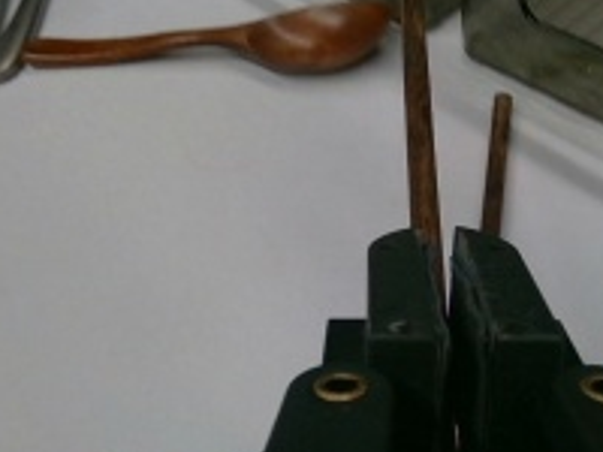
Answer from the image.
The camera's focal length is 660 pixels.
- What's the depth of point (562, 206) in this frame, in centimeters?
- 21.3 centimeters
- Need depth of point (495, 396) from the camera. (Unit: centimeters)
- 7.1 centimeters
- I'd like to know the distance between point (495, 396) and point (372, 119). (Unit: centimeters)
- 19.8 centimeters
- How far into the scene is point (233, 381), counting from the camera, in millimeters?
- 201 millimeters
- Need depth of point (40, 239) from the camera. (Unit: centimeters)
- 25.8 centimeters
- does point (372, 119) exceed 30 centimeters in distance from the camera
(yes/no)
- no
